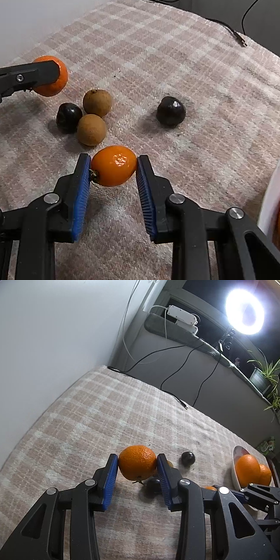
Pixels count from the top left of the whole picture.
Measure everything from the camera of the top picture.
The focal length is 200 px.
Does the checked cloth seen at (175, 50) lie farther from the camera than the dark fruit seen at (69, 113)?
yes
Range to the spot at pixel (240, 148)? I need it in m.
around 0.164 m
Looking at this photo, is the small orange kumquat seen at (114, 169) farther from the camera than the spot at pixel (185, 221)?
yes
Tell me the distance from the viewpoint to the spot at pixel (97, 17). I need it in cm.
around 26.8 cm
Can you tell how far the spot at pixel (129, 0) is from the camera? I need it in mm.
around 293 mm
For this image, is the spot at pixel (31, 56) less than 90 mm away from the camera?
no
